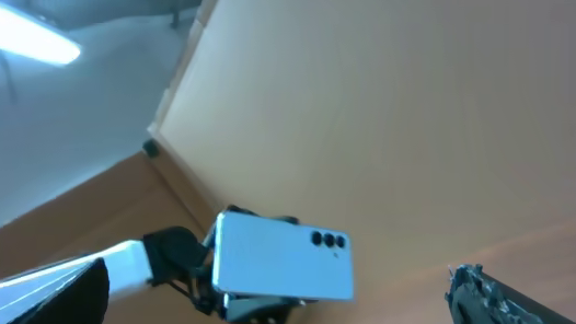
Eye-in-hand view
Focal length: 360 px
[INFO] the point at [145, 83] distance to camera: 11.4 ft
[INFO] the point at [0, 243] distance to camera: 2.9 ft
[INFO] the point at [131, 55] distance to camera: 11.5 ft
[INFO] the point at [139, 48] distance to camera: 11.8 ft
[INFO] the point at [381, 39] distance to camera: 2.0 ft
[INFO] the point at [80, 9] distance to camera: 9.4 ft
